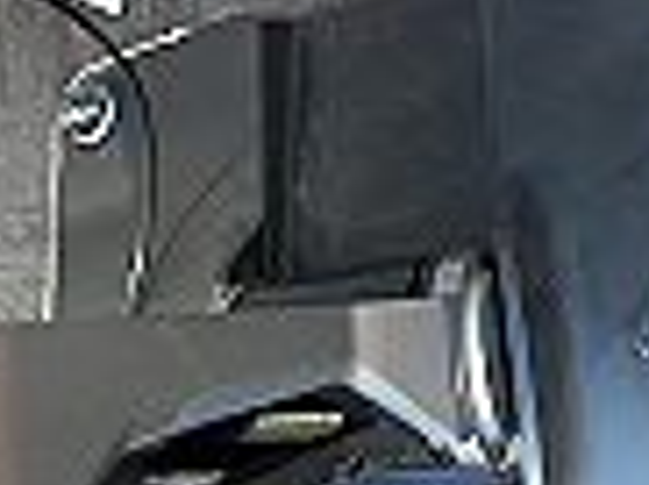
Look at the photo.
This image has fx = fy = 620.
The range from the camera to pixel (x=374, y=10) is 537 millimetres.
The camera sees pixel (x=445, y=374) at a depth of 303 millimetres.
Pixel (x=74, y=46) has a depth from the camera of 998 millimetres.
